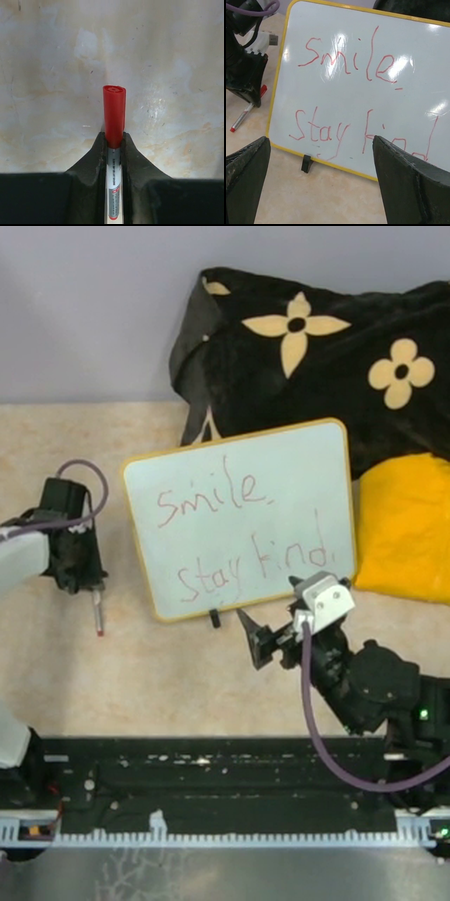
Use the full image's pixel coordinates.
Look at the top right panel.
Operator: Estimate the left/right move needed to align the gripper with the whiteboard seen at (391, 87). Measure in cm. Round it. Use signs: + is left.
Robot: -11
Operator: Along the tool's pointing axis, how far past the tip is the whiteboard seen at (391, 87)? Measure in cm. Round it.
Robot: 17
